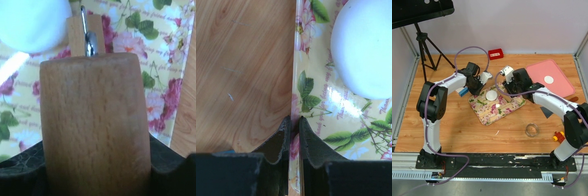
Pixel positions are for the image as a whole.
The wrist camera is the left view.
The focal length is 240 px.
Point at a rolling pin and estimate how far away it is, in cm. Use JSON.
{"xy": [93, 115], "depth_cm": 7.3}
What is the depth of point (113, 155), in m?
0.074
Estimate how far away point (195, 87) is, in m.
0.261
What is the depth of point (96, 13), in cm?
23.9
